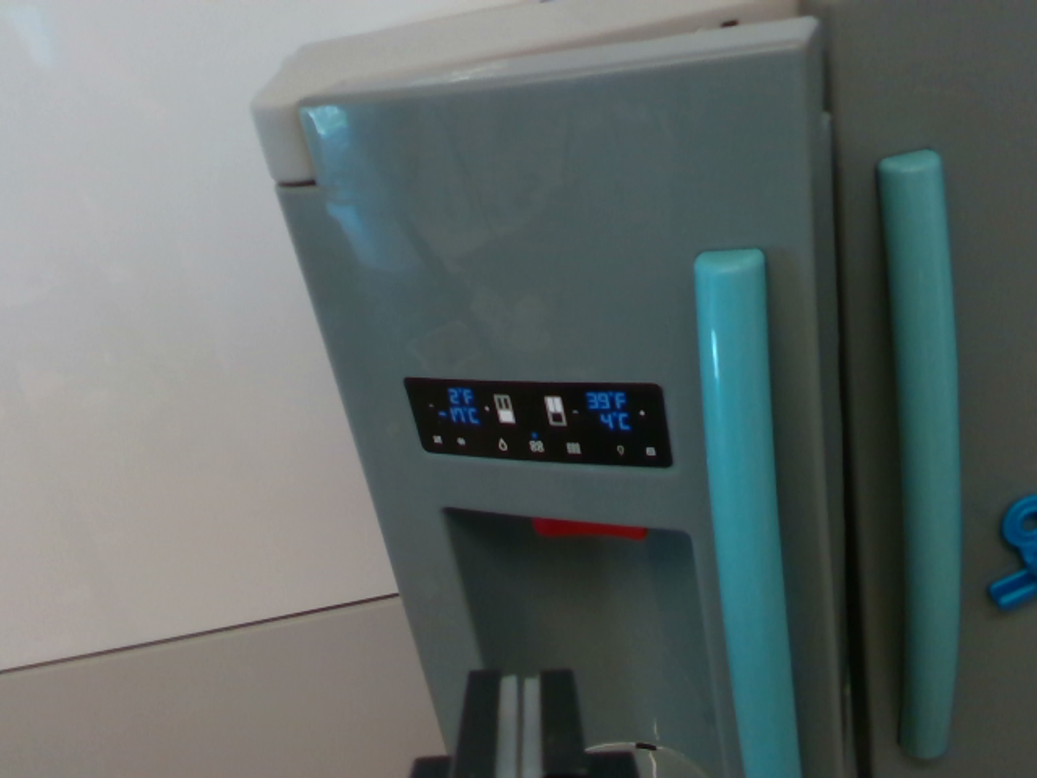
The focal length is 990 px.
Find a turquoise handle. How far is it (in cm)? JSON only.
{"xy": [746, 519], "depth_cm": 27.0}
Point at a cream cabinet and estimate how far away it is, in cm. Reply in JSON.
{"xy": [284, 130], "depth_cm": 28.7}
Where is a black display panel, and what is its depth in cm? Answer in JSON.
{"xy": [535, 422], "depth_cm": 30.3}
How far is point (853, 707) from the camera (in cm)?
40.2
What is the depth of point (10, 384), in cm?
59.8
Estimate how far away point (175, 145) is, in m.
0.539
